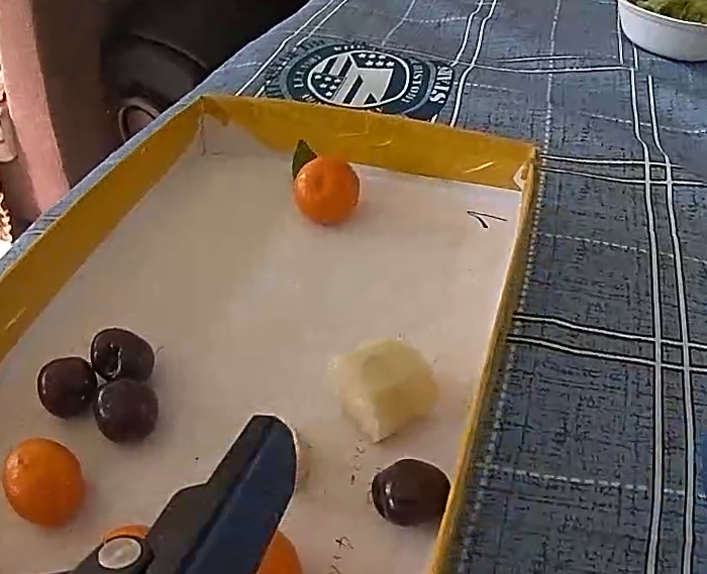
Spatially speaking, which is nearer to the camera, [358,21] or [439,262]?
[439,262]

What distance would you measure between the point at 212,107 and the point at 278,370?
20.6 cm

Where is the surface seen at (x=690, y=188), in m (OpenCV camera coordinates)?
(0.218, -0.065, 0.360)

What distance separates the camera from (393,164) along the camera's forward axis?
383mm

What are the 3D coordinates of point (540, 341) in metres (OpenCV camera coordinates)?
(0.089, 0.027, 0.287)

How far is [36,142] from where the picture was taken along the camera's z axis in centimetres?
138.3

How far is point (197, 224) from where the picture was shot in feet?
1.174

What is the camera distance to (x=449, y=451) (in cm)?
24.6

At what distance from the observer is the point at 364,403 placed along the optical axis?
23.5 centimetres

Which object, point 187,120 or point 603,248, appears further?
point 187,120

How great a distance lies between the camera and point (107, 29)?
1333 mm

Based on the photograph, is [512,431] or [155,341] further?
[155,341]

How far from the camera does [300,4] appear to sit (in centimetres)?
157.4

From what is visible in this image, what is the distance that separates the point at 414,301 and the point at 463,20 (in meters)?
0.389

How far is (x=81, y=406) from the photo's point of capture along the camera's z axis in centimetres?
25.6

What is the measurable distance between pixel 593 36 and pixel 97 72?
3.991 ft

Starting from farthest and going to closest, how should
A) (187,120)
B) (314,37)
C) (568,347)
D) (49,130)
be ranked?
(49,130) > (314,37) > (187,120) > (568,347)

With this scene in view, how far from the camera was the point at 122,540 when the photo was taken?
0.083 metres

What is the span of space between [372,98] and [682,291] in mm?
278

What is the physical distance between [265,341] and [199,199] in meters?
0.123

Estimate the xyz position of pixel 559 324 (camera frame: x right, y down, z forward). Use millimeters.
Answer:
(101, 19, 295)

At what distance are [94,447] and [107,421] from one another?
1.9cm

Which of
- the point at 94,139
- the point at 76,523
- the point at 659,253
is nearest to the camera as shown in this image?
the point at 76,523
